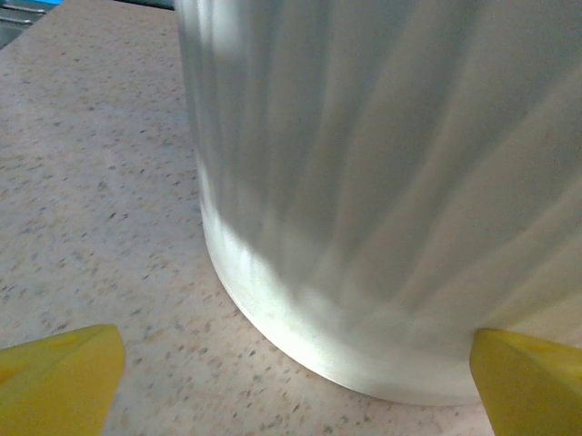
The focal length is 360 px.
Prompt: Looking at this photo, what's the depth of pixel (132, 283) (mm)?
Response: Depth: 168 mm.

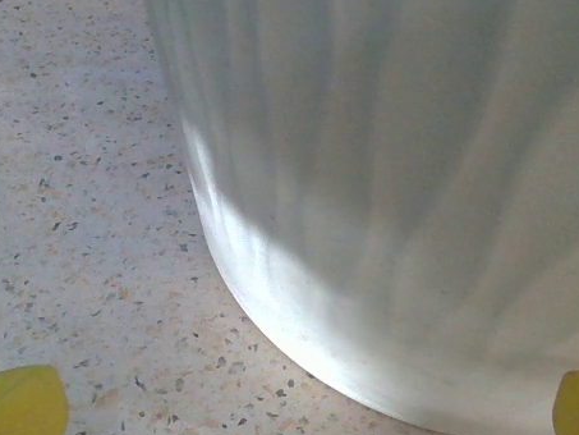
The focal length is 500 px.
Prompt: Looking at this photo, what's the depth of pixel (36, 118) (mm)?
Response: Depth: 237 mm.

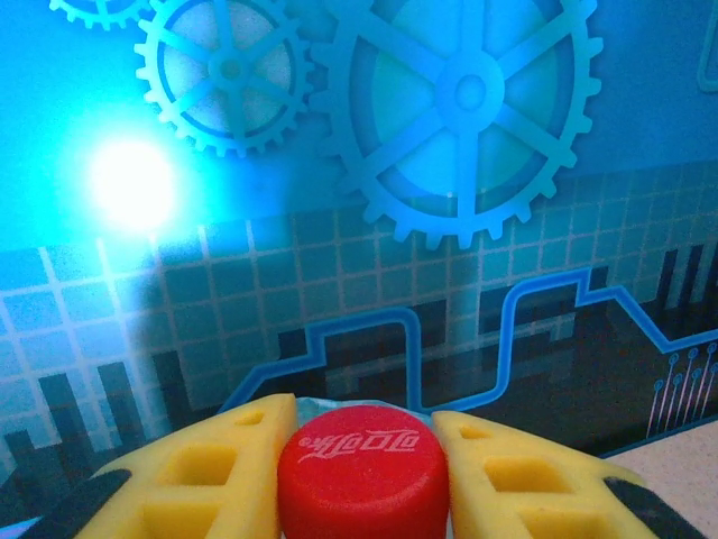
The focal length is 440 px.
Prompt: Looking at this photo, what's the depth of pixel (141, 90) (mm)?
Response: Depth: 306 mm.

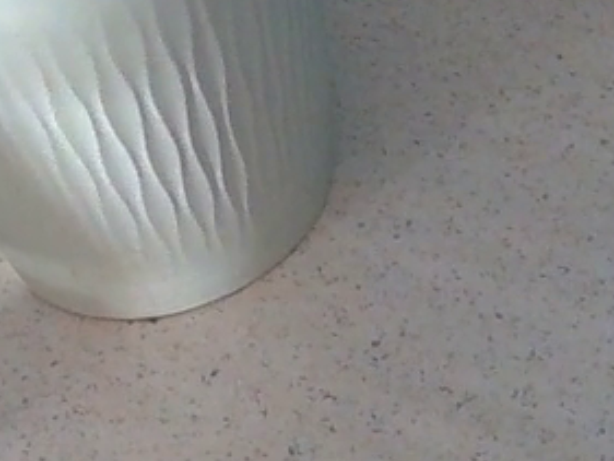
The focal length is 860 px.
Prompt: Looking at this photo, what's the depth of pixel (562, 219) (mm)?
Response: Depth: 491 mm.

